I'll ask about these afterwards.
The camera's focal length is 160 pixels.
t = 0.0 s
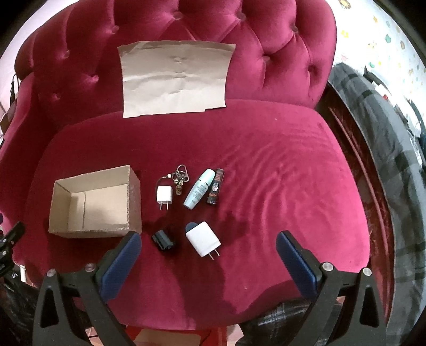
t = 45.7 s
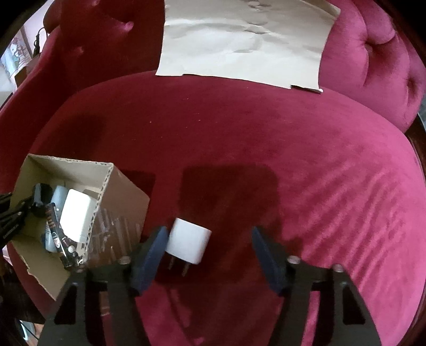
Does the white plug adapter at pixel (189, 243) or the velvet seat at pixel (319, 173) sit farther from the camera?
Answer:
The more distant is the velvet seat.
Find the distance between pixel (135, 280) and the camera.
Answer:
That's 6.2 cm.
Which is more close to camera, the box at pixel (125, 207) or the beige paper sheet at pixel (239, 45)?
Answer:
The box, by the look of it.
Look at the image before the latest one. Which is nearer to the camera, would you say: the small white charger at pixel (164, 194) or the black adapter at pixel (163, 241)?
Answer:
That's the black adapter.
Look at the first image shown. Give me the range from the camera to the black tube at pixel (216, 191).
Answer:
Close to 32.1 cm.
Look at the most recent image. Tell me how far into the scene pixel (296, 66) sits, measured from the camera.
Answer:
Estimated at 21.0 cm.
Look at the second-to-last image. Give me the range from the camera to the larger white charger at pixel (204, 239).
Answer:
I'd say 26.7 cm.
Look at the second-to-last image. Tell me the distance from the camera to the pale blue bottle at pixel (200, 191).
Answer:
I'd estimate 30.7 cm.
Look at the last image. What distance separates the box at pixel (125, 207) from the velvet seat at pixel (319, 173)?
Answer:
Around 19.0 cm.
